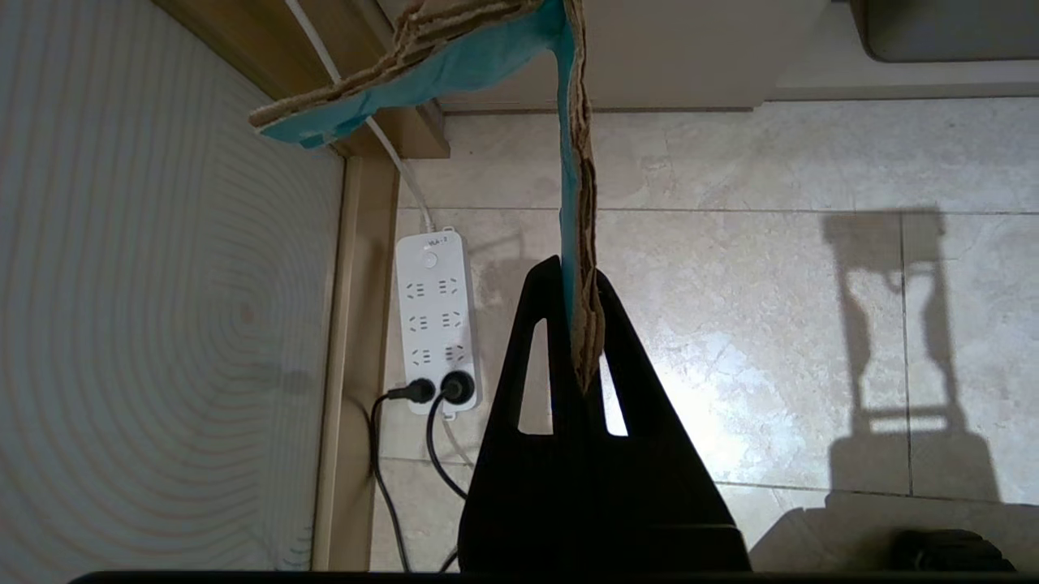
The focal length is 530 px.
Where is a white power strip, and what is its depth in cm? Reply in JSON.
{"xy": [434, 289], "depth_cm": 65.2}
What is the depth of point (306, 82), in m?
0.49
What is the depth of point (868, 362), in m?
0.60
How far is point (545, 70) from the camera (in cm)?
58.5
